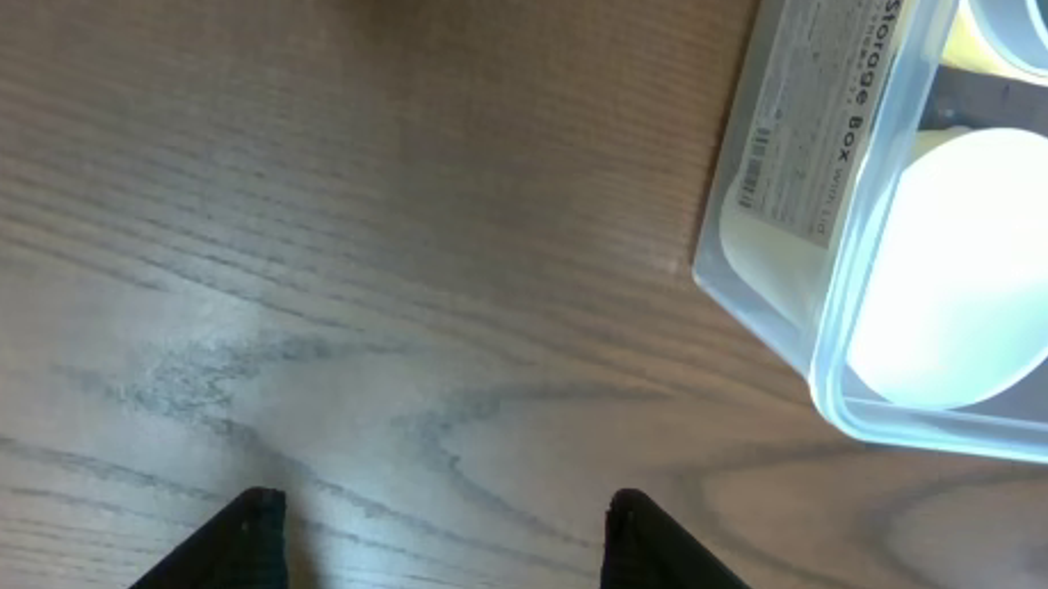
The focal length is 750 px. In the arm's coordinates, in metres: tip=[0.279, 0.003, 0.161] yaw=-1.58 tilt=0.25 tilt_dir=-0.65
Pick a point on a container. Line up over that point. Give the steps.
Container: at (875, 67)
Where the gripper would land: (353, 245)
Error right in the image ≈ 0.125 m
Error up in the image ≈ 0.061 m
Image right, in the arm's axes = (cos(yaw), sin(yaw)) = (cos(-1.58), sin(-1.58)) = (-0.009, -1.000)
Image up, in the arm's axes = (-sin(yaw), cos(yaw)) = (1.000, -0.009)
Move = error right × image right + error up × image up = 0.125 × (-0.009, -1.000) + 0.061 × (1.000, -0.009) = (0.060, -0.126) m
New position = tip + move = (0.279, 0.003) + (0.060, -0.126) = (0.339, -0.123) m
Length of the move = √(0.060² + (-0.126)²) = 0.140 m
Lined up to begin with (within 0.02 m)? 0.140 ≥ 0.02, so no
